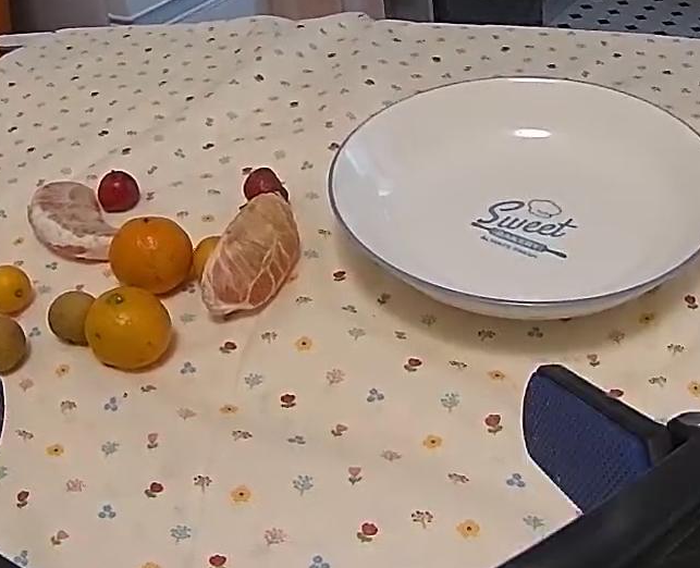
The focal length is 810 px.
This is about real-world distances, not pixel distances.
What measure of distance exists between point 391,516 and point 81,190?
0.983 feet

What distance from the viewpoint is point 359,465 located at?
0.322 metres

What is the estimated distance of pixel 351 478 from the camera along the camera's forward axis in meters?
0.318

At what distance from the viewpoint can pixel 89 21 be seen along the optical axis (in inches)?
47.55

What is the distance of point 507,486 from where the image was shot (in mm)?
311

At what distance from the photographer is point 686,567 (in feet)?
0.206

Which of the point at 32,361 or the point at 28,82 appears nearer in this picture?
the point at 32,361

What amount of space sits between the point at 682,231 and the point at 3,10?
109.9 centimetres

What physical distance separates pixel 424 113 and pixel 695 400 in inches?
9.35

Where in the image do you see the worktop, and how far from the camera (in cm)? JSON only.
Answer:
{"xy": [346, 436], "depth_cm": 33.8}

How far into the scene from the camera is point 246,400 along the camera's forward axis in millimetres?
359

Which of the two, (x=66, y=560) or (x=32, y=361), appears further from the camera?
(x=32, y=361)

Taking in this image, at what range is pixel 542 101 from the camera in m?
0.479

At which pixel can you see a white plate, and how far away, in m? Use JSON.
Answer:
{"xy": [528, 202], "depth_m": 0.444}

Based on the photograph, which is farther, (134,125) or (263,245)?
(134,125)

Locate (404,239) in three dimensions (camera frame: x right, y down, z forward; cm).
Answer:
(2.9, -2.3, 42.7)

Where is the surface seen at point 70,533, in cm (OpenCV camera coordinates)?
(-11.0, 10.4, 30.5)

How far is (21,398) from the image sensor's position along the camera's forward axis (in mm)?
365

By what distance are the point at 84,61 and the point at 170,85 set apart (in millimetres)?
115
